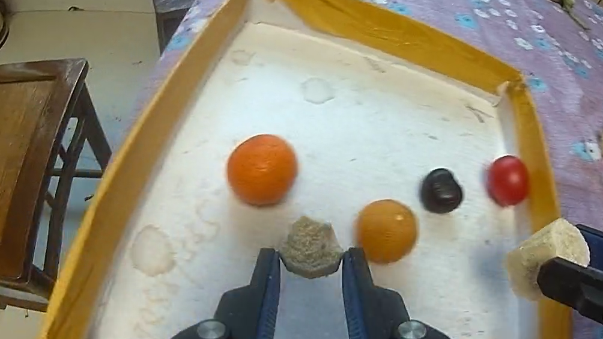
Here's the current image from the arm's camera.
Down or up in the picture: which way must the red tomato at [506, 174] go to end up at the round orange tangerine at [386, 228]? Answer in JSON.
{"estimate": "down"}
Given that the red tomato at [506, 174] won't move, must the round orange tangerine go left or right to reach it? Answer in JSON.
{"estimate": "right"}
Suppose the fingers open to 0.074 m. Is the round orange tangerine too wide to slip between them? Answer in JSON.
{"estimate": false}
